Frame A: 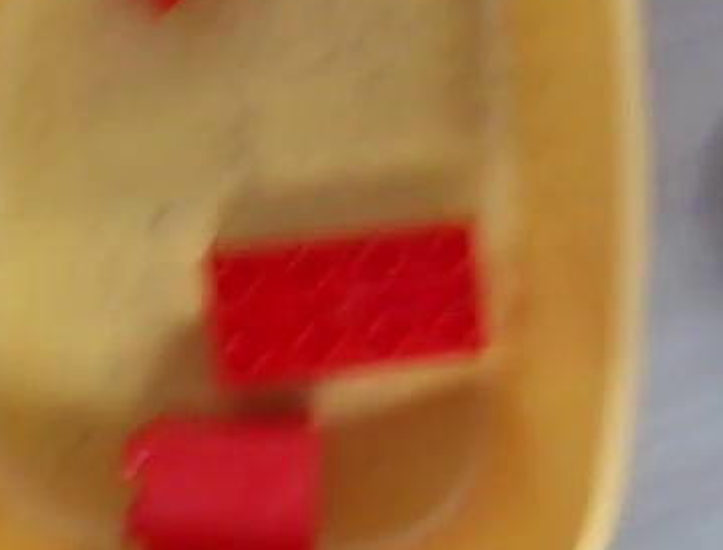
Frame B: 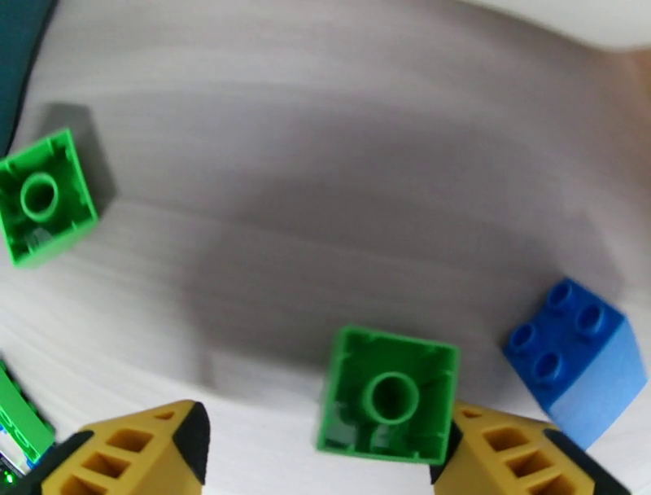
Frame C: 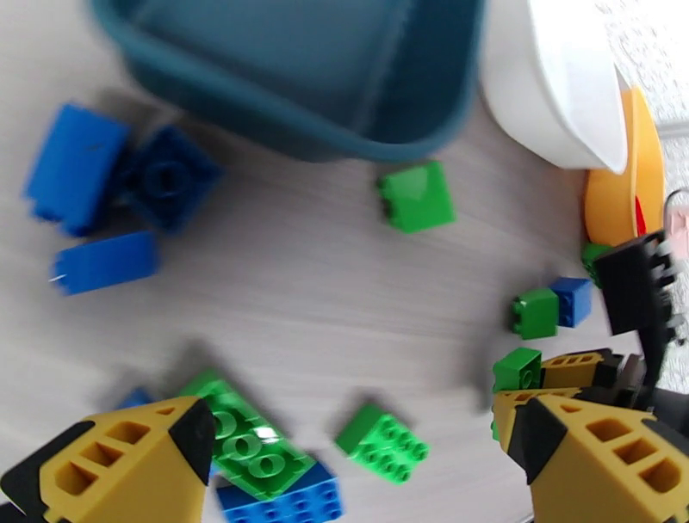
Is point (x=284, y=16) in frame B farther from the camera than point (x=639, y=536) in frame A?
no

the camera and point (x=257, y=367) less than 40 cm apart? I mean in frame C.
yes

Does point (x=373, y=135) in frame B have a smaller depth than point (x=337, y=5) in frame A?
yes

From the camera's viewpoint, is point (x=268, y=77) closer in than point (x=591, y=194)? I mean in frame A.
no

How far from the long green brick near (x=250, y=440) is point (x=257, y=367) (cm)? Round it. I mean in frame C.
4 cm

